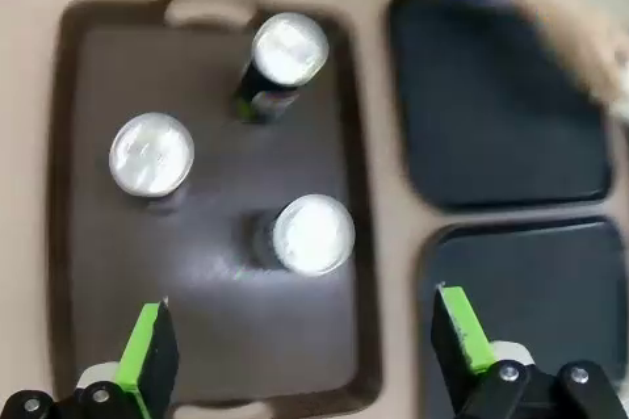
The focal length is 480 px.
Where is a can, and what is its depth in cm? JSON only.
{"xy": [290, 49], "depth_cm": 33.3}
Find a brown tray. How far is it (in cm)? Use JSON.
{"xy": [279, 338], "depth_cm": 40.2}
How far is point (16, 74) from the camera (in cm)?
39.9
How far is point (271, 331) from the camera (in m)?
0.401
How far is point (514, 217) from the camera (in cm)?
48.6
